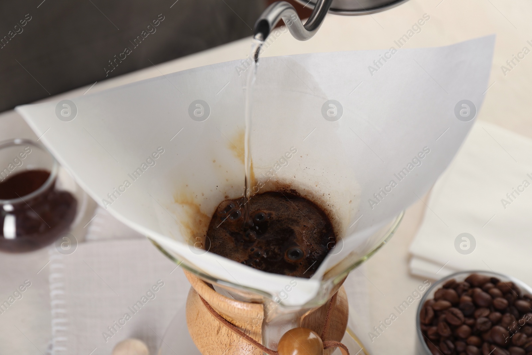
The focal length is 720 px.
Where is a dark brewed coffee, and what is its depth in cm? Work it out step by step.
Pixel: (273, 233)
Endpoints: (209, 227), (335, 240)
Size in the image = sqrt((335 - 209)**2 + (240 - 227)**2) = 127 px
Actual size ~ 6.4 cm
Distance from the camera = focal length * actual size / size in the image = 720 * 6.4 / 127 = 36.3 cm
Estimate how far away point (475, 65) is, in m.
0.31
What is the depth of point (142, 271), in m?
0.48
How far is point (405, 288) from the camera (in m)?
0.47
